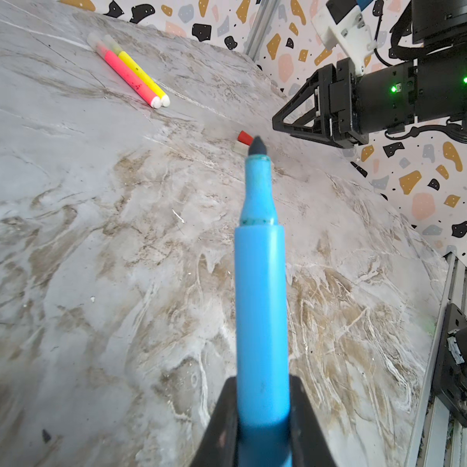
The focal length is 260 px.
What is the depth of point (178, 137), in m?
0.350
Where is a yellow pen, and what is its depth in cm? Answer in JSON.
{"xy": [110, 41], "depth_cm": 38.7}
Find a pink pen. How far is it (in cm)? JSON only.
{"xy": [128, 75], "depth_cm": 35.6}
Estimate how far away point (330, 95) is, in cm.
27.6
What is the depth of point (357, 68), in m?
0.298
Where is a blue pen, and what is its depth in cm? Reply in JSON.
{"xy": [263, 390], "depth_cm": 6.6}
